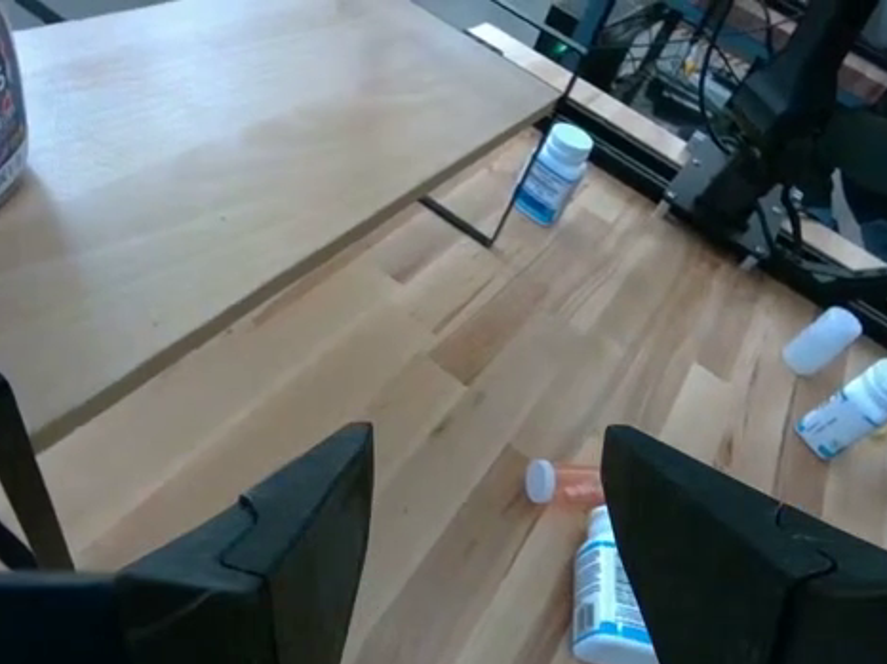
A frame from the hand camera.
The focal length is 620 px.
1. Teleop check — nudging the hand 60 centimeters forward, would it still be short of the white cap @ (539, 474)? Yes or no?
no
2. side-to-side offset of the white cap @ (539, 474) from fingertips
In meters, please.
0.049 to the right
